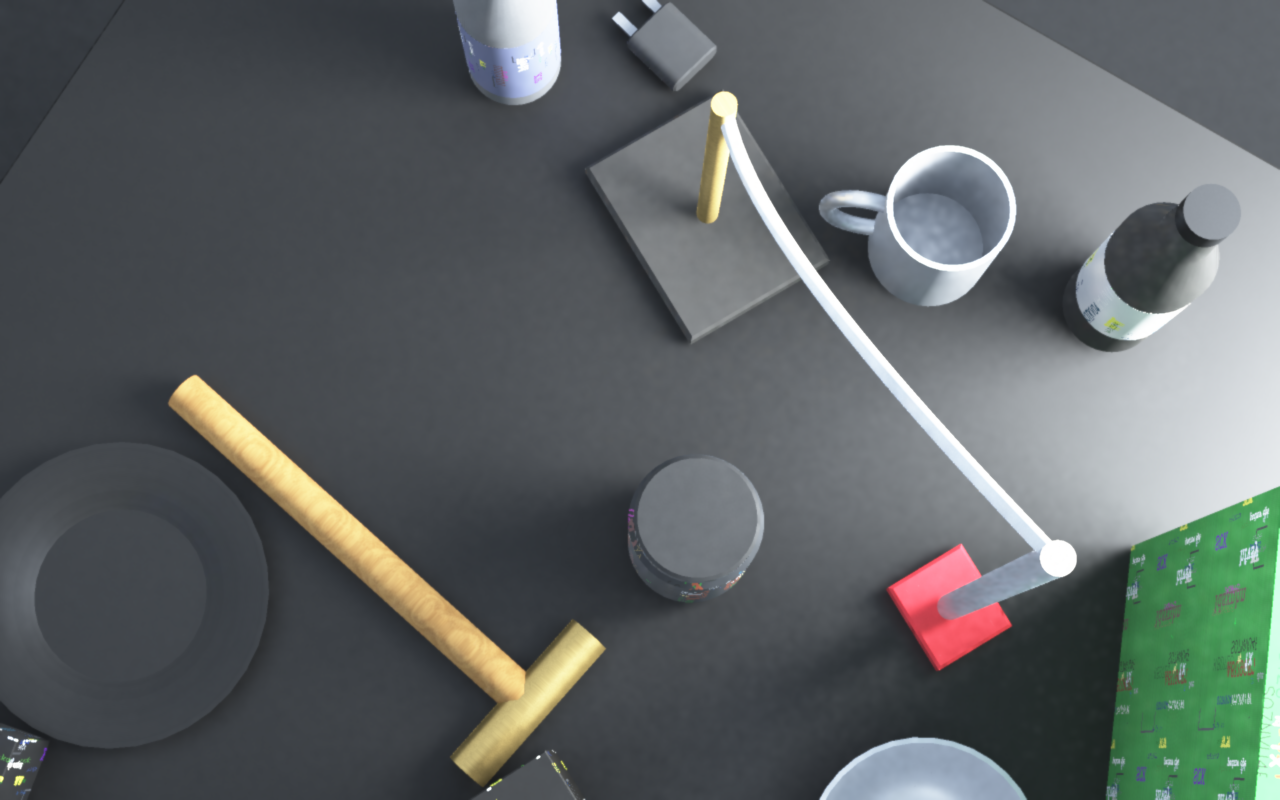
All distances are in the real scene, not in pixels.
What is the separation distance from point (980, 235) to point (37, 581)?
24.48 inches

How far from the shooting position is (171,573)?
1.278 m

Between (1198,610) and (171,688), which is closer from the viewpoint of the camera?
(1198,610)

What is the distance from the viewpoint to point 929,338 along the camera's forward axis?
51.60 inches

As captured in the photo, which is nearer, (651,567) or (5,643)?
(651,567)

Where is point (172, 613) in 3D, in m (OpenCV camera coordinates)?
(-0.285, 0.130, 1.274)

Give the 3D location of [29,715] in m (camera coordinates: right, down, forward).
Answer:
(-0.365, 0.189, 1.252)

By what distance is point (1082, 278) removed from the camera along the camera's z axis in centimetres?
125.9

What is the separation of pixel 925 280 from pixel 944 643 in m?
0.219

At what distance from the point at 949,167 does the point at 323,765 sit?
52.3 cm

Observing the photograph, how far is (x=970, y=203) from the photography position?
1.306 m

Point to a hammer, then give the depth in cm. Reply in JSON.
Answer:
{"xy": [402, 589], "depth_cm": 125.6}

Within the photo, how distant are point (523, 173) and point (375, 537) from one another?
24.9 cm

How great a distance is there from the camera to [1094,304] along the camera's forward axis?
48.91 inches

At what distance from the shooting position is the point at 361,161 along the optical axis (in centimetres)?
132.7

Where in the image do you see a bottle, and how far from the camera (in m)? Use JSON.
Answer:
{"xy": [1149, 269], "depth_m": 1.153}

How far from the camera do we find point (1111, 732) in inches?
50.04

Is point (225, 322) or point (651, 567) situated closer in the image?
point (651, 567)

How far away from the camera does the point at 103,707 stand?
1258 millimetres
